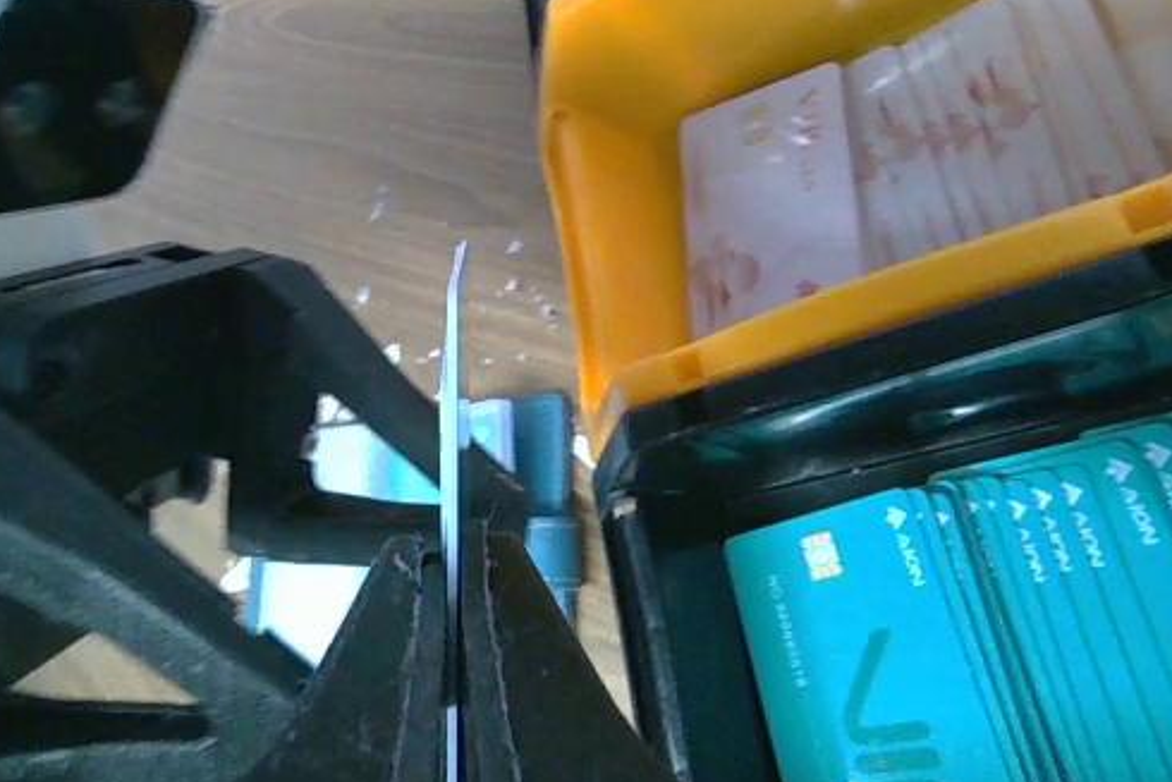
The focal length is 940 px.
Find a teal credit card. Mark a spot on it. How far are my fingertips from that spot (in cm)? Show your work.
Where the fingertips would meet: at (455, 586), depth: about 9.6 cm
Teal credit card: at (874, 692), depth: about 21.8 cm
Ahead = object depth - fingertip depth = 21.8 - 9.6 = 12.2 cm
Right of the fingertips: about 9.9 cm
Down from the fingertips: about 6.8 cm
Total distance = sqrt(ahead^2 + right^2 + down^2) = sqrt(12.2^2 + 9.9^2 + 6.8^2) = 17.1 cm
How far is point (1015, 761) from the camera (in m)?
0.195
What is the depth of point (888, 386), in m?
0.183
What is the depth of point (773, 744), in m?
0.232
